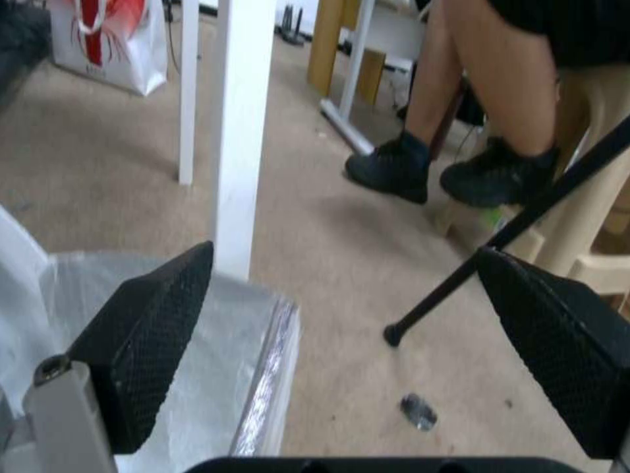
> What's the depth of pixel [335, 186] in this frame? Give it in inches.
38.1 in
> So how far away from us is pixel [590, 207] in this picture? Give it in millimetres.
670 mm
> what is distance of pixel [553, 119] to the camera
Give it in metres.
0.680 m
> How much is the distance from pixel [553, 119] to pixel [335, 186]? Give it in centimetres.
53.8 cm
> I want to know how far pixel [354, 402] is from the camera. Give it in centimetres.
46.6 cm
